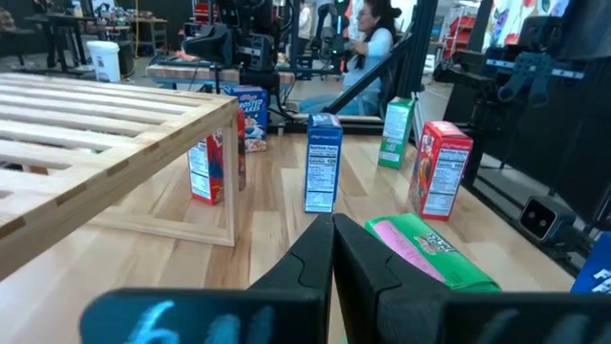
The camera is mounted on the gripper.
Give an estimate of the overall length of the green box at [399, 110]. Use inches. about 5.0 inches
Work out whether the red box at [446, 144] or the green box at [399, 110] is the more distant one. the green box
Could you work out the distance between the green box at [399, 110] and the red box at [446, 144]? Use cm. about 17.3 centimeters
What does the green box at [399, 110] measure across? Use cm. about 4.2 centimeters
